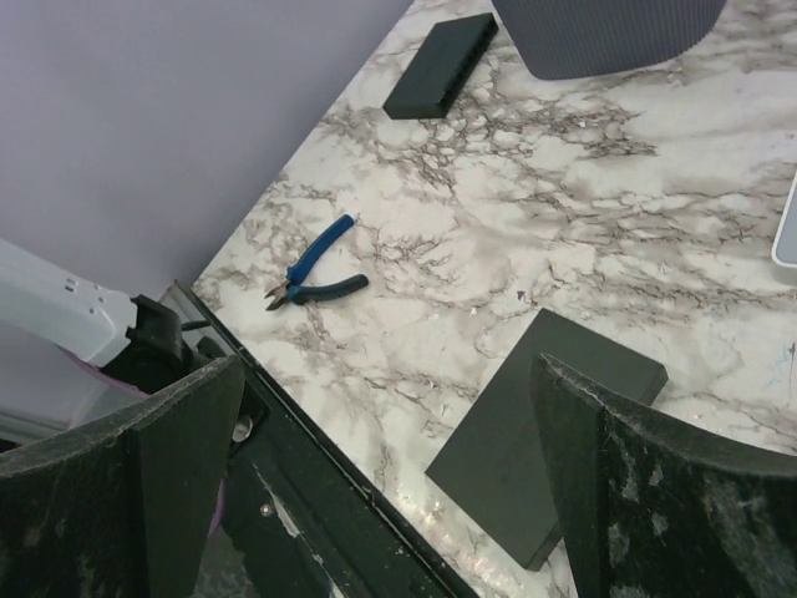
**Question:** By how much should the gripper move forward to bring its tips level with the black slab seen at (488, 466), in m? Tell me briefly.
**Answer:** About 0.054 metres.

**Question:** teleop check: sideways distance from claw to the black slab seen at (488, 466), in m? Tell me briefly.
**Answer:** Looks like 0.068 metres to the right.

